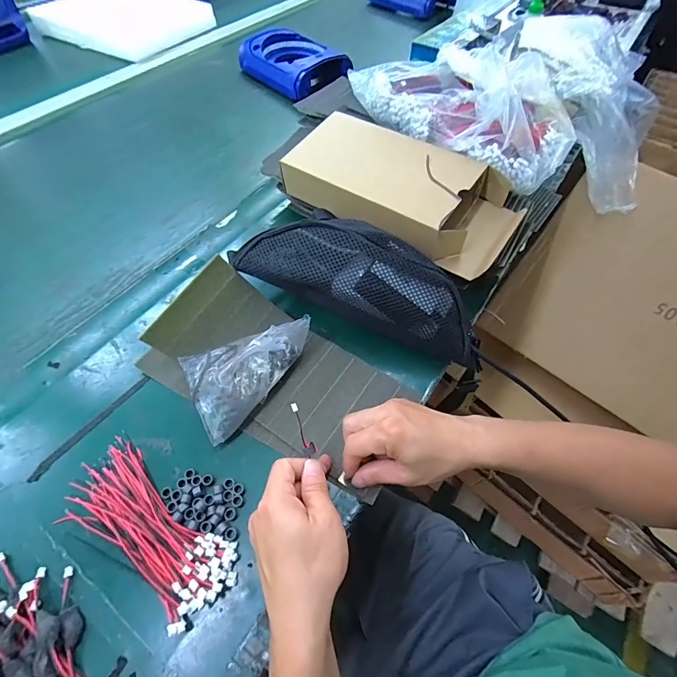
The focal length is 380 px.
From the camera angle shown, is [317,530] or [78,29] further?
[78,29]

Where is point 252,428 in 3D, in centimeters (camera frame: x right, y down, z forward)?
(-8.9, 9.3, 38.8)

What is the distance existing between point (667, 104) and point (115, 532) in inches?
53.50

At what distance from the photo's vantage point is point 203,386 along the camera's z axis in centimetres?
36.3

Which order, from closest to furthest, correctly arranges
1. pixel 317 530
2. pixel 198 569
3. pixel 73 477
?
pixel 317 530 < pixel 198 569 < pixel 73 477

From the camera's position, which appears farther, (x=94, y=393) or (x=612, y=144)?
(x=612, y=144)

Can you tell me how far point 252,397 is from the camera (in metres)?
0.374

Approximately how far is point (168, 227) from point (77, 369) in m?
0.246

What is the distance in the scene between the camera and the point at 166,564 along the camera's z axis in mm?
311

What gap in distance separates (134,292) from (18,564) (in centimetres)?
30.8

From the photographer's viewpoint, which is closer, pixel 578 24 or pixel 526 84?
pixel 526 84

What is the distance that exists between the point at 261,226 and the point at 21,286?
327mm

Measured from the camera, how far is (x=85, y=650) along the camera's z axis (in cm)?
28.7

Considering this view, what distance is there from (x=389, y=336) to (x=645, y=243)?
0.669 m

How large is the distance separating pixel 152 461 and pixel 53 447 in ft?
0.340

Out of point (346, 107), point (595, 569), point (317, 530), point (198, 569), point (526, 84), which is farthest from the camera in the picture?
point (595, 569)

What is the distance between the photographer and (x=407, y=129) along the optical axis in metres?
0.507

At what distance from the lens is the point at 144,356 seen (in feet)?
1.396

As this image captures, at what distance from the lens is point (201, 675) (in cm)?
28.0

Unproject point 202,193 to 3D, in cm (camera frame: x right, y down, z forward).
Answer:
(-21.6, -23.0, 59.9)

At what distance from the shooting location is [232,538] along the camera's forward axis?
32.9 cm

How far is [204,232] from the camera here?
1.804 feet

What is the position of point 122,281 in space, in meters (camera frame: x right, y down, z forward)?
(-0.291, -0.077, 0.507)
